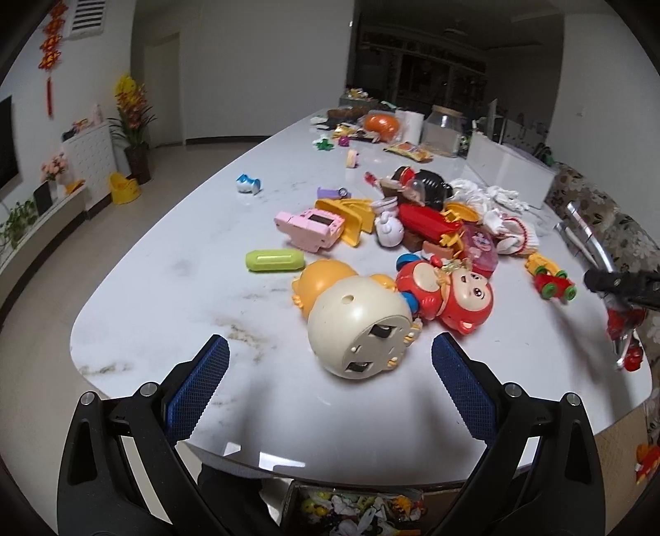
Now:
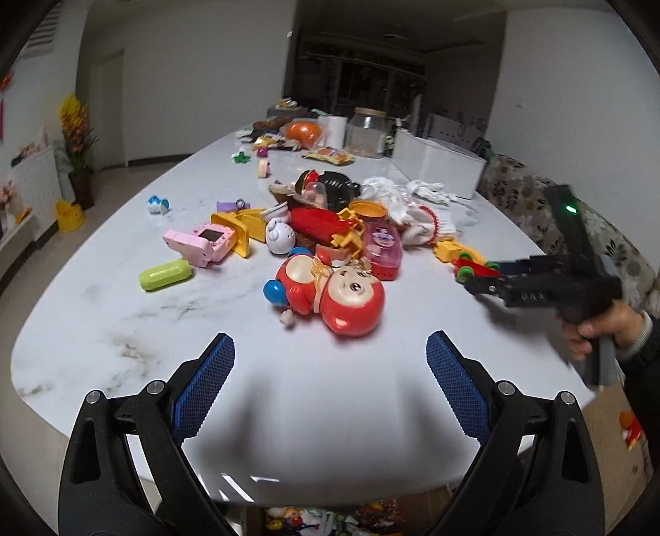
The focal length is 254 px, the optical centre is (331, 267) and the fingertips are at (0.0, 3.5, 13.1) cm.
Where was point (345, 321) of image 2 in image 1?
[470, 324]
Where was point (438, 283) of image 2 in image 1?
[523, 292]
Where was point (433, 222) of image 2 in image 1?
[523, 234]
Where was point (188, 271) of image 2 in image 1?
[299, 255]
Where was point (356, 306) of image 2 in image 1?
[478, 310]
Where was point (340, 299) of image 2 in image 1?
[465, 304]
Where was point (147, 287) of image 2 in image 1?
[253, 268]
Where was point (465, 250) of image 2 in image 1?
[549, 265]
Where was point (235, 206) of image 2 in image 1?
[338, 194]
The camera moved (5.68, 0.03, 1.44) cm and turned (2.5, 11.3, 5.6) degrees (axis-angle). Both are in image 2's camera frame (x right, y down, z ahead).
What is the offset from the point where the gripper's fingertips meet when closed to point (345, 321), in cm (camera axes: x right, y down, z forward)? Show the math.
In image 1: (470, 324)
Lens distortion: too large to triangulate
Estimated depth ≈ 16.2 cm
Right of the camera = (x - centre x) × depth / focal length = (345 - 331) × 16.2 / 254 = 0.9 cm
Down from the camera = (y - centre y) × depth / focal length = (321 - 267) × 16.2 / 254 = 3.4 cm
From the fingertips = (right, down, depth) - fingertips = (0.9, 3.4, 16.2) - (0.0, 3.5, 13.1) = (0.9, -0.1, 3.1) cm
Between the fingers? no
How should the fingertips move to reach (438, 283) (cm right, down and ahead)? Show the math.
In image 1: (523, 292)
Lens distortion: too large to triangulate
Estimated depth ≈ 25.6 cm
Right of the camera ≈ 11.5 cm
Down from the camera ≈ 1.7 cm
From the fingertips = (right, down, depth) - fingertips = (11.5, 1.7, 25.6) - (0.0, 3.5, 13.1) = (11.5, -1.8, 12.5) cm
Between the fingers? no
